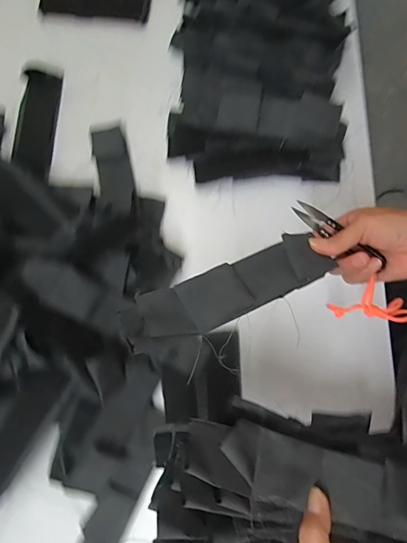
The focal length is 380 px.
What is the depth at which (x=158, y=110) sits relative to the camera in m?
0.573

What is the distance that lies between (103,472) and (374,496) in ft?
0.972

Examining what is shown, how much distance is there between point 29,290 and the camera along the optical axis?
1.366 feet

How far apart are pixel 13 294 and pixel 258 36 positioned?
42.5 cm

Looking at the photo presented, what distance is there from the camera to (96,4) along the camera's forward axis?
2.080ft

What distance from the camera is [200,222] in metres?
0.520

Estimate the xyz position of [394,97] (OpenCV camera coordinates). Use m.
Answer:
(0.678, -0.616, 1.332)

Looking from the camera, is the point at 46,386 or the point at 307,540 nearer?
the point at 307,540

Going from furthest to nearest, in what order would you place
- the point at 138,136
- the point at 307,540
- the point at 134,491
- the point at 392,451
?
the point at 138,136 > the point at 134,491 > the point at 392,451 > the point at 307,540

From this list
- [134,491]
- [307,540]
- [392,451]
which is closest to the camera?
[307,540]

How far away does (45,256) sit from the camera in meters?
0.430

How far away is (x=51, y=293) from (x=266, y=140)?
1.029ft

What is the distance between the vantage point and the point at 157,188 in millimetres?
535

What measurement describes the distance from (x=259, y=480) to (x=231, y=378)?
0.199 m

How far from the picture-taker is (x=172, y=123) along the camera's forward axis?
555mm

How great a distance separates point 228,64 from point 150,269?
0.282 m

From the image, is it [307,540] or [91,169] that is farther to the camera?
[91,169]

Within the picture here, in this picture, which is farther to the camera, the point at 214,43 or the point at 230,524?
the point at 214,43

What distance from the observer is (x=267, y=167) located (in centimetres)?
51.0

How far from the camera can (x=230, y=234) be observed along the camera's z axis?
0.512 metres

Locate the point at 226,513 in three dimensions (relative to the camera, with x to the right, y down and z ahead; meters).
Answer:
(0.016, 0.163, 0.249)

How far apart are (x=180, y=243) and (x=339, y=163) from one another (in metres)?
0.236

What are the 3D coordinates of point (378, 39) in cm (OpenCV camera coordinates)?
(61.9, -81.5, 133.5)
